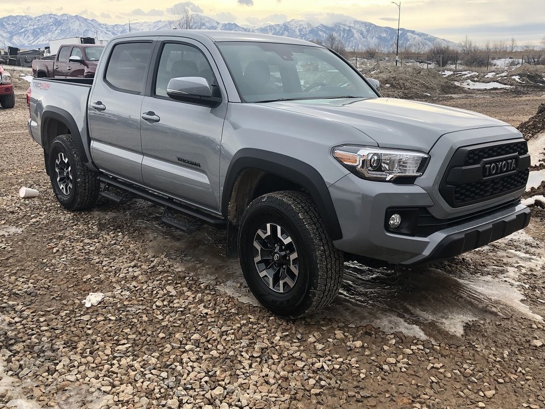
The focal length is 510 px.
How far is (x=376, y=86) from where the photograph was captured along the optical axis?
503cm

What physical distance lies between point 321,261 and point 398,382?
85 cm

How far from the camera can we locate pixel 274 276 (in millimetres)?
3624

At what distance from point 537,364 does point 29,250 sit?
14.8 feet

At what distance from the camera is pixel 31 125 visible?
6.73 meters

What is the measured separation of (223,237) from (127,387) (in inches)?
99.8

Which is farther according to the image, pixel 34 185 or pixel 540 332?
pixel 34 185

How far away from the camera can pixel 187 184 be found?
13.9 feet

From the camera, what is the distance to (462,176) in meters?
3.08

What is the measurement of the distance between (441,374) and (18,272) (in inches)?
141

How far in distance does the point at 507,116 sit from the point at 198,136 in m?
14.5

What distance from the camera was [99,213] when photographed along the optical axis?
245 inches

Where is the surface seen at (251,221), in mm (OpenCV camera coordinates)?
(-146, 124, 3622)

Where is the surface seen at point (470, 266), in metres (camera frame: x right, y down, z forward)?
(1.80, 0.56, 4.58)

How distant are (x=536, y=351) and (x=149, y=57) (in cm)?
398

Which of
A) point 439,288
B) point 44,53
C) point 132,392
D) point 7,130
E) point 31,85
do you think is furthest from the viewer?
point 44,53

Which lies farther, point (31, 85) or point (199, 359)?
point (31, 85)

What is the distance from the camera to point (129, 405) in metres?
2.80

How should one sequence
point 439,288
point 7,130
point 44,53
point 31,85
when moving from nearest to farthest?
point 439,288 → point 31,85 → point 7,130 → point 44,53

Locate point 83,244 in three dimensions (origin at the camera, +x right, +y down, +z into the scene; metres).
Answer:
(-1.90, 0.40, 5.21)

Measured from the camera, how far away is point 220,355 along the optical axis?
326cm

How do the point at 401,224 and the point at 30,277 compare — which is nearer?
the point at 401,224

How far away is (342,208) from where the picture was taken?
3.09 metres
